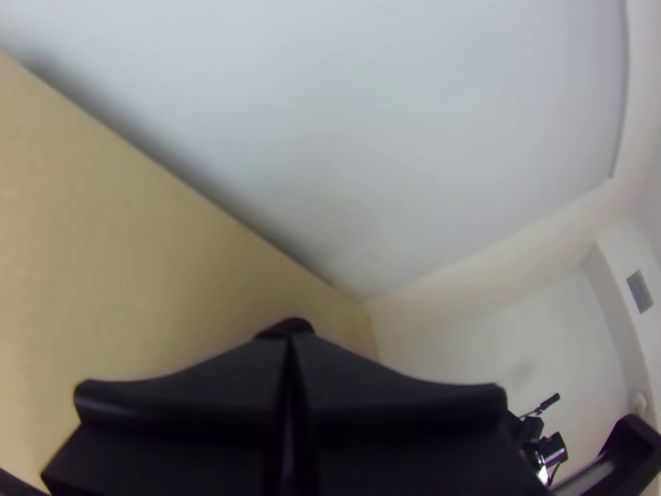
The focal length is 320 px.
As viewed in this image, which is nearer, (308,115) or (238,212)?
(308,115)

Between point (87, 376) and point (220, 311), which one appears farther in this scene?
point (220, 311)

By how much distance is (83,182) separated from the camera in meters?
0.290

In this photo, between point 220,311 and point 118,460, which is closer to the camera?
point 118,460

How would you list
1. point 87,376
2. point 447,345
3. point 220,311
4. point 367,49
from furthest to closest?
point 447,345 > point 367,49 > point 220,311 > point 87,376

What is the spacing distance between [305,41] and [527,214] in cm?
101.0

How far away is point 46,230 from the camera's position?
0.742 ft

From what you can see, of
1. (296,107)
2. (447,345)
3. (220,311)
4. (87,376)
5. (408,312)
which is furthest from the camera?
(447,345)

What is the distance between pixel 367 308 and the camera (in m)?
1.432

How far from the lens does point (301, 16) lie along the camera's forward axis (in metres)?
0.446

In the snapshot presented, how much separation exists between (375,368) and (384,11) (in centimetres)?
60.6

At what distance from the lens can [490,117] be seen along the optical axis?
678 mm

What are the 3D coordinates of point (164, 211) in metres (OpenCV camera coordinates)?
(-0.237, -0.054, 0.410)

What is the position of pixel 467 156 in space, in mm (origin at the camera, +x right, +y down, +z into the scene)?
(379, -245, 782)

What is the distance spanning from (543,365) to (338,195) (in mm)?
1805

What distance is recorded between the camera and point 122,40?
0.388 metres

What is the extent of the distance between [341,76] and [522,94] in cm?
47.3

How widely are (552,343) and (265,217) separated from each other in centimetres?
194.0

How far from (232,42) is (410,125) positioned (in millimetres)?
424

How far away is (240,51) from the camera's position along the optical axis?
1.569ft

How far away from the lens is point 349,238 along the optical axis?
3.264ft

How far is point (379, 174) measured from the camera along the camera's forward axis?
0.792 m

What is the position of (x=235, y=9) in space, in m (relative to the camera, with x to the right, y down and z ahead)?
(-0.145, -0.410, 0.410)
